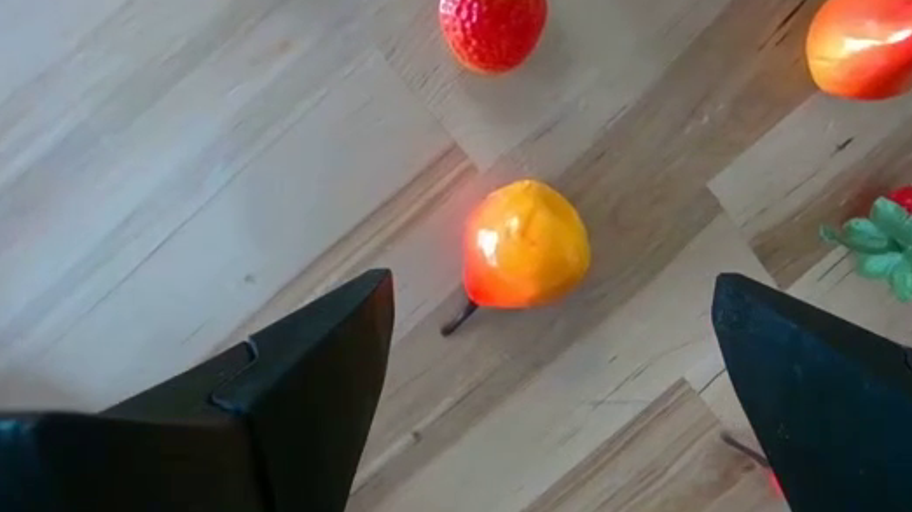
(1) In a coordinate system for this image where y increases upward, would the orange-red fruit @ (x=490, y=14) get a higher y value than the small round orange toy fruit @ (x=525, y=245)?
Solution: yes
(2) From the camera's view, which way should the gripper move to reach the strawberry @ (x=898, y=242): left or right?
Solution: right
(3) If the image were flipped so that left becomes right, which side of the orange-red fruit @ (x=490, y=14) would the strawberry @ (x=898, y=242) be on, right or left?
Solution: left
